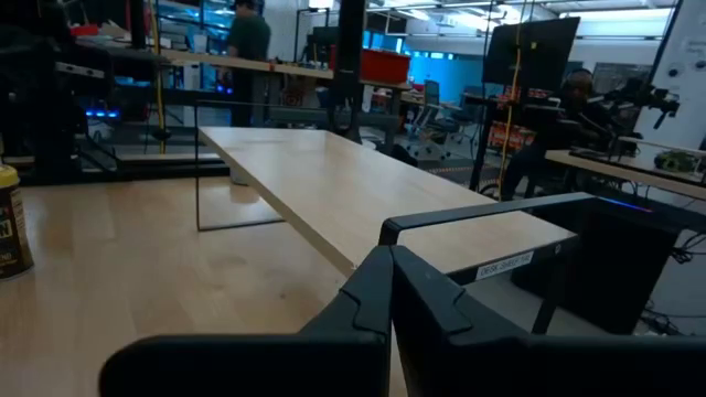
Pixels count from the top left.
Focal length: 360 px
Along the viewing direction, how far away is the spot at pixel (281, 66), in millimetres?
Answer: About 2543 millimetres.
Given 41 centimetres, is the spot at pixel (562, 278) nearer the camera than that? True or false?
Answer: True.
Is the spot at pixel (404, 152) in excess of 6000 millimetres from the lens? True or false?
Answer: False.
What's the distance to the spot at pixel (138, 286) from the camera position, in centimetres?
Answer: About 37.4 centimetres.
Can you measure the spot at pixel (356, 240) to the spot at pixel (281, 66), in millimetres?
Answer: About 2571 millimetres.
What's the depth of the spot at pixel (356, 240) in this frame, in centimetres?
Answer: About 22.3 centimetres.
